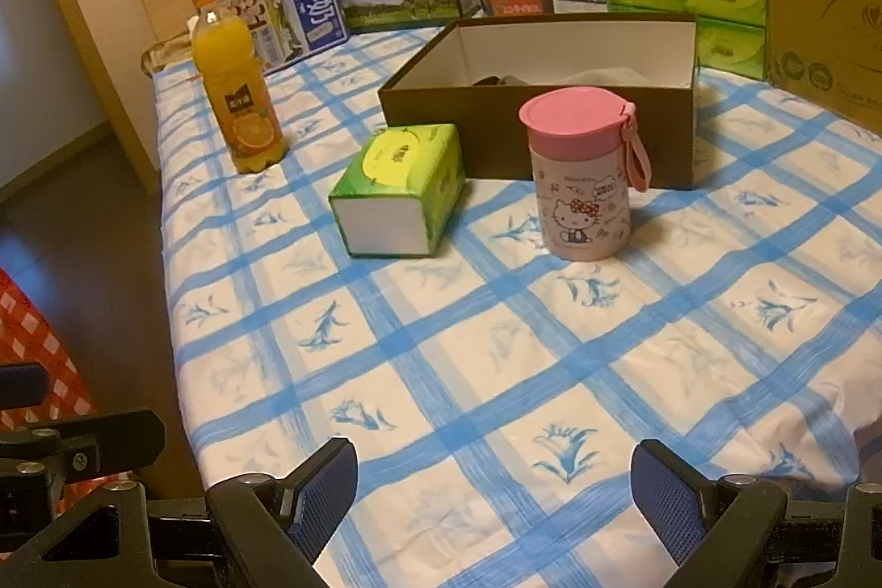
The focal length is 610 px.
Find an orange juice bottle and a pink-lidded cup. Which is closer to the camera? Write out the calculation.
Orange juice bottle: pixel (228, 65), depth ~ 71.6 cm
Pink-lidded cup: pixel (583, 134), depth ~ 46.6 cm
Comparison: 46.6 < 71.6
Answer: pink-lidded cup
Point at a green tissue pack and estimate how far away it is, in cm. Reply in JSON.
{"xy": [395, 196], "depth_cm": 55.0}
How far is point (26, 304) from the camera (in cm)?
77.9
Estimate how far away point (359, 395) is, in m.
0.481
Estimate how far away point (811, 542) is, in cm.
7.7
